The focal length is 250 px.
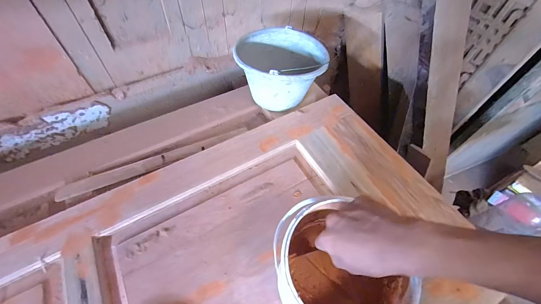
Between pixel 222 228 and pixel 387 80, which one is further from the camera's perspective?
pixel 387 80

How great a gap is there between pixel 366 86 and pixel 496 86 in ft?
1.538

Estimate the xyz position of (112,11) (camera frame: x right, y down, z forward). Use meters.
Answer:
(-0.438, -0.390, 0.692)

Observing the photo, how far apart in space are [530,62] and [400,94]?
389mm

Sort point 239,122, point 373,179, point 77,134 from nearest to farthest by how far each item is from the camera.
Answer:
point 373,179, point 239,122, point 77,134

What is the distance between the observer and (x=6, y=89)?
701 mm

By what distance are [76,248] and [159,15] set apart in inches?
26.09

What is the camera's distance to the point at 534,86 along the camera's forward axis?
3.052ft

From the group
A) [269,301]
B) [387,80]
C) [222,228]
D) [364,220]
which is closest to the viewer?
[364,220]

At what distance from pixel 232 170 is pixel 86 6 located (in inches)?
22.69

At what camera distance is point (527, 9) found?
75.2cm

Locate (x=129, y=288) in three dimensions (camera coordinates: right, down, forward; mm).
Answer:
(-267, 259, 474)

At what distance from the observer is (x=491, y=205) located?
2.318ft

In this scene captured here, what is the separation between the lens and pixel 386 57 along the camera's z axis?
106.0cm

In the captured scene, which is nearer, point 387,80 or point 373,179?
point 373,179

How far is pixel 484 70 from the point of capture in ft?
2.969

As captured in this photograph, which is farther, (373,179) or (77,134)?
(77,134)

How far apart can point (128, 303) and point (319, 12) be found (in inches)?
44.84

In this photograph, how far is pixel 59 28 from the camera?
2.141ft

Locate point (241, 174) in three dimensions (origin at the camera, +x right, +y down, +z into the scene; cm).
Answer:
(-7.4, 5.6, 62.7)

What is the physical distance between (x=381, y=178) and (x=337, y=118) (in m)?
0.212

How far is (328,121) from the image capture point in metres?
0.714

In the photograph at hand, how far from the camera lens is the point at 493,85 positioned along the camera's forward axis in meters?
0.900
